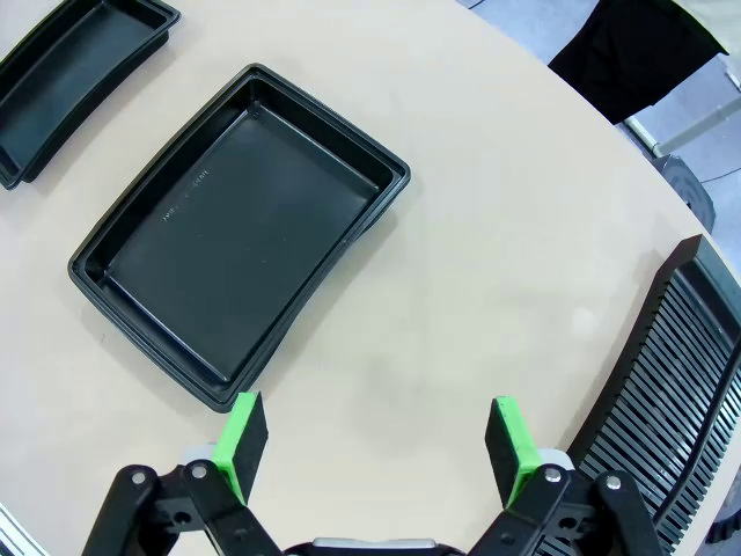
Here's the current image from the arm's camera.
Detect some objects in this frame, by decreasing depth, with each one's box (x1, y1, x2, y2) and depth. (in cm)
black slatted rack: [568, 235, 741, 555], 26.8 cm
black plastic tray: [0, 0, 179, 189], 25.9 cm
black plastic tray: [69, 65, 410, 411], 25.8 cm

